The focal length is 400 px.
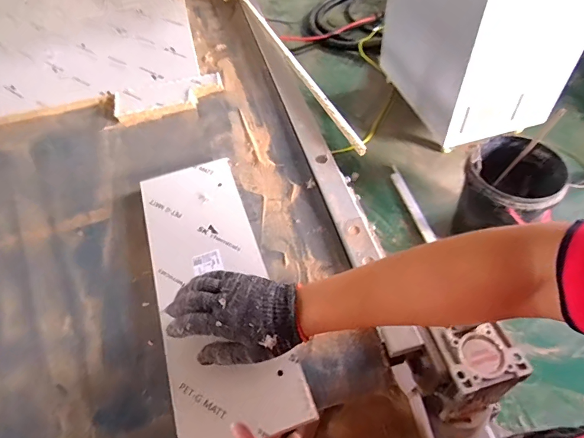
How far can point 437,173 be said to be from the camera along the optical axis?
6.906 ft

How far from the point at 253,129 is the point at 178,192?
8.40 inches

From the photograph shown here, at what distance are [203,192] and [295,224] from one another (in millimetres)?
162

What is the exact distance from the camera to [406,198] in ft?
6.203

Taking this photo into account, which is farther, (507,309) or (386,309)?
(386,309)

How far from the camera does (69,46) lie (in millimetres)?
1025

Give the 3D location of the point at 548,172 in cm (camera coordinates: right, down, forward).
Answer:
(105.1, -19.2, 161.2)

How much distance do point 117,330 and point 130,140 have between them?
0.410 meters

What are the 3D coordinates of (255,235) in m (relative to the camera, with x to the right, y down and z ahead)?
(-0.056, 0.026, 0.609)

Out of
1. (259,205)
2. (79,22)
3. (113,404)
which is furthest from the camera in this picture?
(79,22)

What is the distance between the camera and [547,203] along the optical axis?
1374mm

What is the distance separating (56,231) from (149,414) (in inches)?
14.02

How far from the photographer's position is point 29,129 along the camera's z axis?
2.726ft

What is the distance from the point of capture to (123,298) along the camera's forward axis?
0.559 meters

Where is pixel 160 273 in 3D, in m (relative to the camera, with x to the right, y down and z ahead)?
(-0.188, 0.078, 0.565)

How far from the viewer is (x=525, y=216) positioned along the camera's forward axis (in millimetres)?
1414

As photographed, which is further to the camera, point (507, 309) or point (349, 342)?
point (349, 342)

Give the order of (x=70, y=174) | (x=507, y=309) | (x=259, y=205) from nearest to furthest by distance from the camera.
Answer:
(x=507, y=309) → (x=259, y=205) → (x=70, y=174)

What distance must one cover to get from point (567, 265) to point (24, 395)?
619 mm

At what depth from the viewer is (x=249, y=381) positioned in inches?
18.27

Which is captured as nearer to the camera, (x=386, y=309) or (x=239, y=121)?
(x=386, y=309)

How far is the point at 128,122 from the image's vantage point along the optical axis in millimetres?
816

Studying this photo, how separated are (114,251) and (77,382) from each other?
0.635 ft
